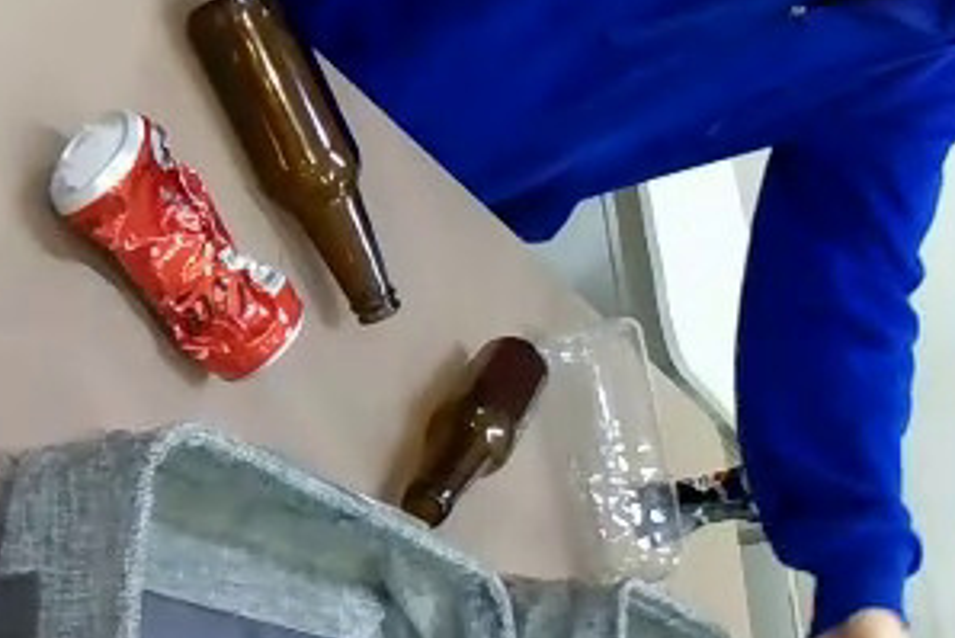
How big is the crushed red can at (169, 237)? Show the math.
Real span ≈ 12.6 cm
Edges: (79, 136), (274, 356)
Span in pixels = √((274 - 79)² + (356 - 136)²) = 294 px
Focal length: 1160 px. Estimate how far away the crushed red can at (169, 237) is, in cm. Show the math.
Depth = focal length × real span / span in pixels = 1160 × 12.6 / 294 = 49.7 cm
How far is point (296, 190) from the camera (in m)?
0.588
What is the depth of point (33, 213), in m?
0.447
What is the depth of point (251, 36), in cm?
56.1
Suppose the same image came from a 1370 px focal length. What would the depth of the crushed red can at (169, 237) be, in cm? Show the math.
Depth = focal length × real span / span in pixels = 1370 × 12.6 / 294 = 58.7 cm
